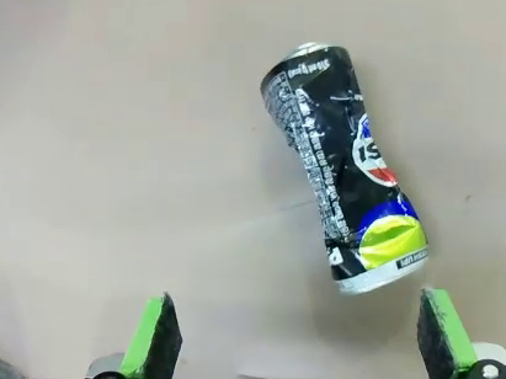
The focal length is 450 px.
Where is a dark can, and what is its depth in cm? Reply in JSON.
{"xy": [374, 235], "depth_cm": 22.1}
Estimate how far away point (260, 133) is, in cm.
28.7
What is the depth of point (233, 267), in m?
0.284
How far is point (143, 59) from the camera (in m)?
0.307
